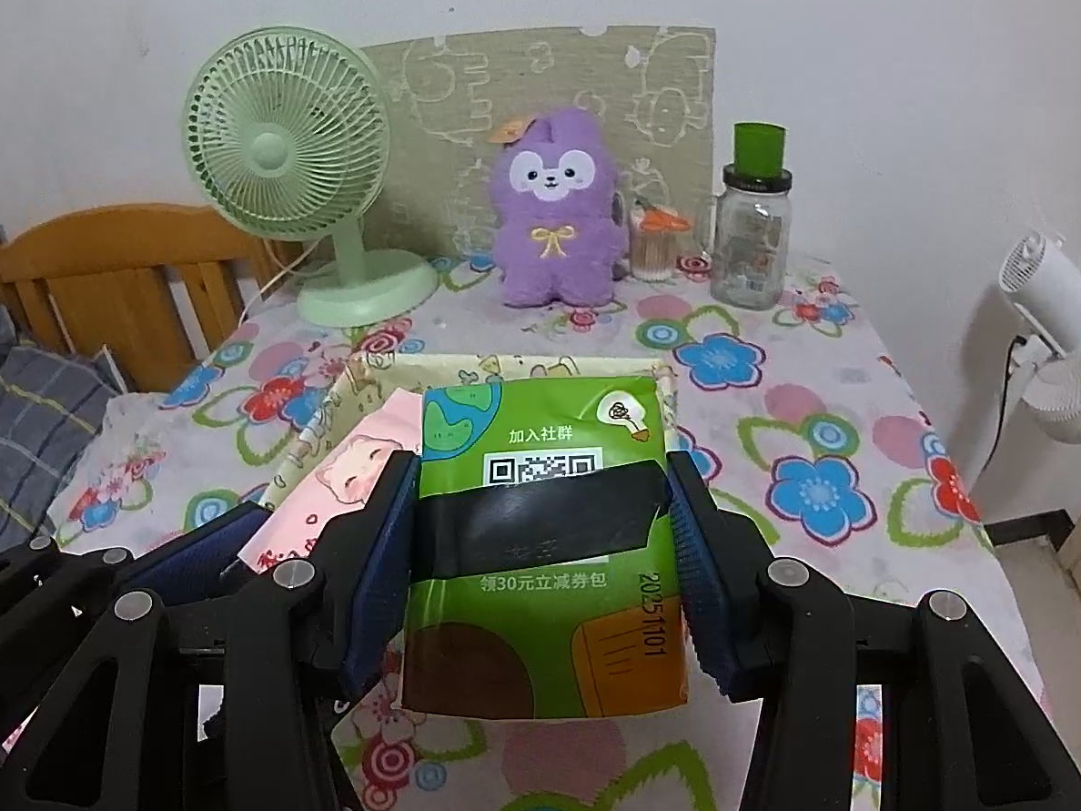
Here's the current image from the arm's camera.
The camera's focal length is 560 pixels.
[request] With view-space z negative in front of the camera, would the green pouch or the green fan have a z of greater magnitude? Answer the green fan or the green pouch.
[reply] the green fan
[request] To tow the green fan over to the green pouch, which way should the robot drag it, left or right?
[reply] right
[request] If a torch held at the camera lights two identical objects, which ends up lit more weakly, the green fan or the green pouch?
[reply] the green fan
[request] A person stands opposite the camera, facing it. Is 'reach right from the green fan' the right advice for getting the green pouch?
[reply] no
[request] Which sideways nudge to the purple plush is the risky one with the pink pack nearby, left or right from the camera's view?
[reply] left
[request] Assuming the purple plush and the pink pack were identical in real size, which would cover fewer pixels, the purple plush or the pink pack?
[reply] the purple plush
